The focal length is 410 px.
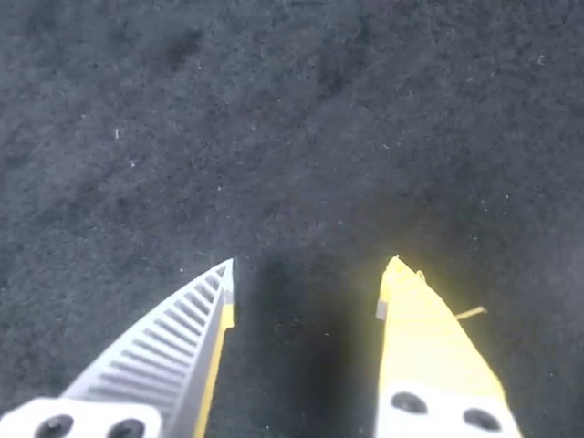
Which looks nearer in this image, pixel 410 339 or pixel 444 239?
pixel 410 339

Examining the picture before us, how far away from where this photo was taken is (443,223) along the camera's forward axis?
0.153 meters

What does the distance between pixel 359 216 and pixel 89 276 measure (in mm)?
95

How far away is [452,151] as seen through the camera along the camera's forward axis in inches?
5.99

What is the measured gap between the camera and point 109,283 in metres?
0.140

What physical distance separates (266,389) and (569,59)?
16.6cm

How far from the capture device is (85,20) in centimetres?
13.4

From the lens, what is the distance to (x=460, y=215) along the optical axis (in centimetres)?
15.4

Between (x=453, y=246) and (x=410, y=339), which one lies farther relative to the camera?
(x=453, y=246)

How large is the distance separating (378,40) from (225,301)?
0.340 feet

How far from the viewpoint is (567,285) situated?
0.528 ft

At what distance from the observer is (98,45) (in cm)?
13.5

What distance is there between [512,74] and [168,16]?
0.124 meters

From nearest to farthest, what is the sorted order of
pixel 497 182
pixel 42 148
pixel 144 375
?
1. pixel 144 375
2. pixel 42 148
3. pixel 497 182

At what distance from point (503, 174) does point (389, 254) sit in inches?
2.06

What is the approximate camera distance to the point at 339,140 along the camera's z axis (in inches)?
5.77

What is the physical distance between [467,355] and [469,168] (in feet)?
0.283

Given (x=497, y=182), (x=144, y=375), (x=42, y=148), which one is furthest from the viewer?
(x=497, y=182)

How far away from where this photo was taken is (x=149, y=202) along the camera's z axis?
0.458 ft

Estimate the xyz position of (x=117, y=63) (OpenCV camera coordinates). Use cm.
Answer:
(-5.4, -4.9, 13.6)

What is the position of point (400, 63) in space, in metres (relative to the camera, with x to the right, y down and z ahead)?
(0.042, -0.053, 0.148)

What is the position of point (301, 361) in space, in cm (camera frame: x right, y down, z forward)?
(0.7, 5.3, 14.9)
